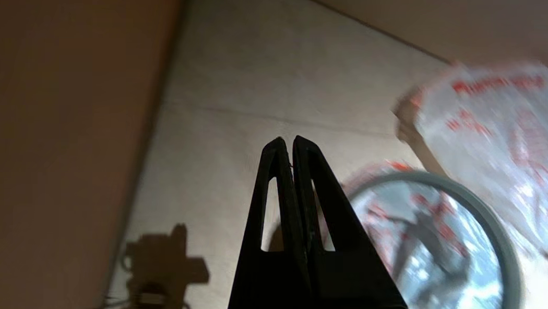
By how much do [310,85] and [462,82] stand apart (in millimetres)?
337

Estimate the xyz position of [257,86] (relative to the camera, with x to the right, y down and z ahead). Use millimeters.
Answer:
(-44, -169, 844)

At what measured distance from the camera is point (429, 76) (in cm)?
90.9

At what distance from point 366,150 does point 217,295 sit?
1.512ft

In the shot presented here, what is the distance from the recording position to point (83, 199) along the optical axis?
0.515 metres

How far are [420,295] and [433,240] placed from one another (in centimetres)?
8.3

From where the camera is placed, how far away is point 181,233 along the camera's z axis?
27.30 inches

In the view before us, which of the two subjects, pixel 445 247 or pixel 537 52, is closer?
pixel 445 247

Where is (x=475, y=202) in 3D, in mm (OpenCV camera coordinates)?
(276, 66, 476)

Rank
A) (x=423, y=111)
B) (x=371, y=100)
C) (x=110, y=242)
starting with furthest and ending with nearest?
(x=371, y=100)
(x=423, y=111)
(x=110, y=242)

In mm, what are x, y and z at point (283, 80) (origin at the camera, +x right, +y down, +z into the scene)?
(20, -185, 857)

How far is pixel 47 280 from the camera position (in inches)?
17.59

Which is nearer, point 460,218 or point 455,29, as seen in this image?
point 460,218

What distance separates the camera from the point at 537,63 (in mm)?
787

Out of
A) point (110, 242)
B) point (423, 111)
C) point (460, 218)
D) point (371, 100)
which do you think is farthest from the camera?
point (371, 100)

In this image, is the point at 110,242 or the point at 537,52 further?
the point at 537,52

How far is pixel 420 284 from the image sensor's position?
499 millimetres

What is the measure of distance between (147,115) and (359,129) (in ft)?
1.617

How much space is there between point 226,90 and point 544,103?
71.9 cm

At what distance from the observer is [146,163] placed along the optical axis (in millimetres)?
739

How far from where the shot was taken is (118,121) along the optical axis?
1.978 feet

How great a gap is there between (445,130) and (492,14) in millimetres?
272

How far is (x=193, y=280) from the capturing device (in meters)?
0.663
